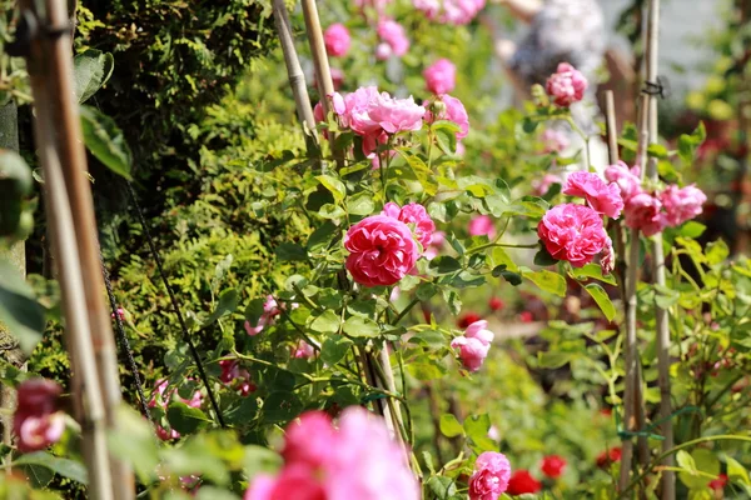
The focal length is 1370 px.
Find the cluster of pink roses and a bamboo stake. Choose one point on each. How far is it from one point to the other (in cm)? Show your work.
Cluster of pink roses: at (655, 201), depth: about 161.7 cm
Bamboo stake: at (630, 326), depth: about 172.8 cm
Difference in the image plane: about 15.4 cm
Depth difference = 172.8 - 161.7 = 11.1 cm
Straight-line distance = sqrt(difference in the image plane^2 + depth difference^2) = sqrt(15.4^2 + 11.1^2) = 19.0 cm
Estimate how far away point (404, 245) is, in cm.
129.3
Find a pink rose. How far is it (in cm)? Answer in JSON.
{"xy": [379, 250], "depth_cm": 129.4}
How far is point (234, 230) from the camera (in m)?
1.736
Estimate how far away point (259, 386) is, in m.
1.407
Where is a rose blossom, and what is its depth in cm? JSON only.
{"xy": [573, 234], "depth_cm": 134.9}
